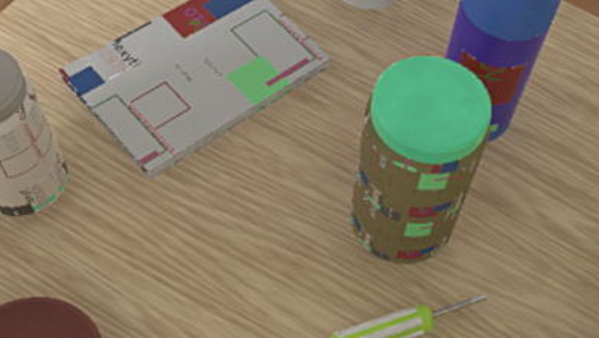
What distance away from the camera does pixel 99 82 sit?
0.64 metres

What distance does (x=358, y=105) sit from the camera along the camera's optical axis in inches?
25.68

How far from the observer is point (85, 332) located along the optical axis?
1.744 ft

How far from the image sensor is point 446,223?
0.53 m

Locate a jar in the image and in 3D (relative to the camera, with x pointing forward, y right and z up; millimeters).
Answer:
(417, 157), at (461, 68, 6)
